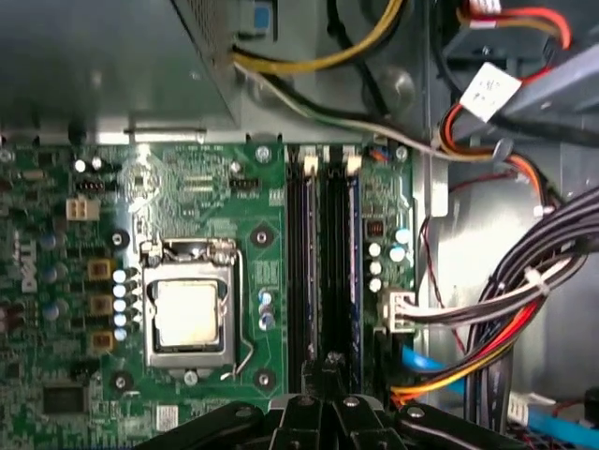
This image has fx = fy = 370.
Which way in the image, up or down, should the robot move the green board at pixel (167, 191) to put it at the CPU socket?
down
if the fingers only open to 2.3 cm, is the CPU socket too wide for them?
yes
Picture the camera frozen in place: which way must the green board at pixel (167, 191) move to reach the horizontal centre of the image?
right
